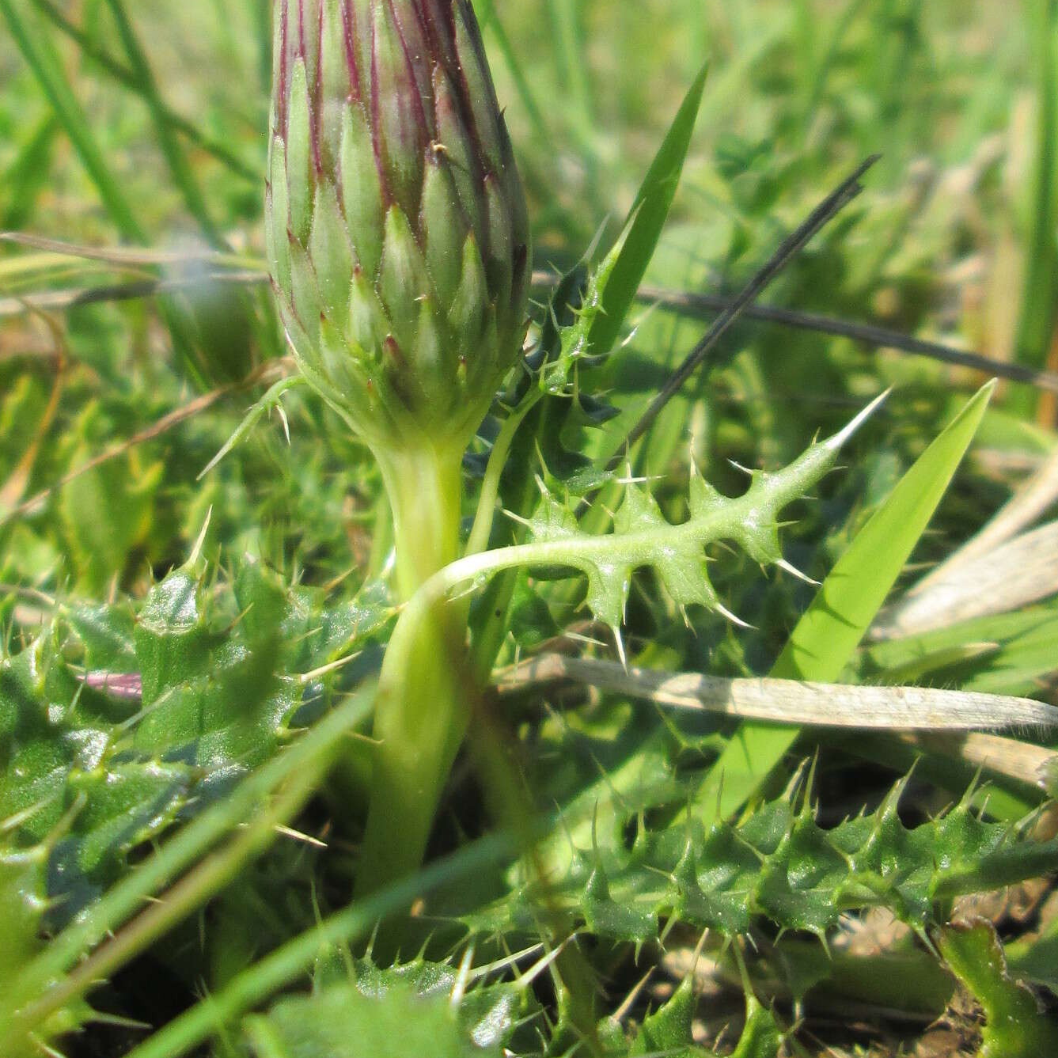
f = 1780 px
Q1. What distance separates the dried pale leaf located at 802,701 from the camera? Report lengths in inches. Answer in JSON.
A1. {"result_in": 3.1}

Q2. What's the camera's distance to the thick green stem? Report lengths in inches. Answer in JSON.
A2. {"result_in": 3.1}

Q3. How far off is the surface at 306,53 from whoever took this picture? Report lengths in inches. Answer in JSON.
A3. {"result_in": 3.0}

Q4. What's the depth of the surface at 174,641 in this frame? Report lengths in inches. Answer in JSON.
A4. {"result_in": 3.0}

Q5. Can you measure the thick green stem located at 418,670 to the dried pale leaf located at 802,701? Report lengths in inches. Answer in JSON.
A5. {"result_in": 0.7}

